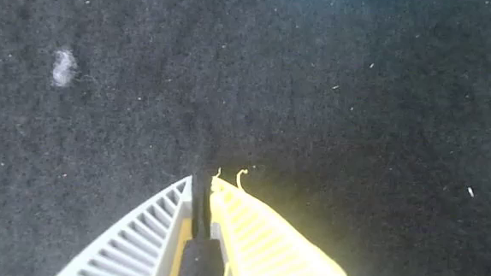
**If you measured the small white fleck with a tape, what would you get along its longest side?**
Roughly 15mm.

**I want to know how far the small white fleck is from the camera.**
Roughly 152mm.

